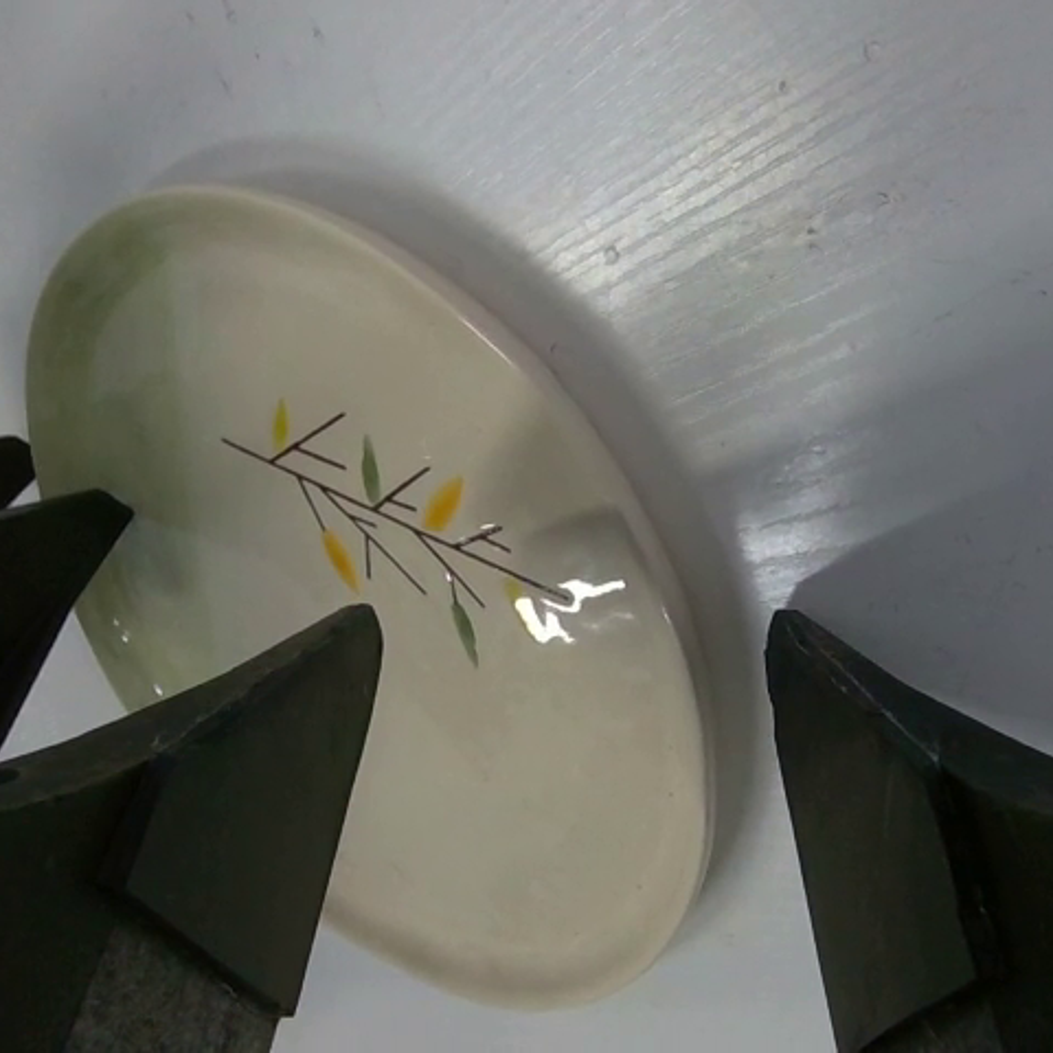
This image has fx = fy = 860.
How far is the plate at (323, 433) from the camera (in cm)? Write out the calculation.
Physical span ≈ 19.7 cm
Edge pixels: (66, 253), (687, 907)
Span in the image = √((687 - 66)² + (907 - 253)²) = 902 px
Depth = focal length × physical span / span in the image = 860 × 19.7 / 902 = 18.8 cm
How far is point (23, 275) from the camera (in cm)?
22.6
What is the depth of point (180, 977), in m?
0.08
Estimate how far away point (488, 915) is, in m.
0.23
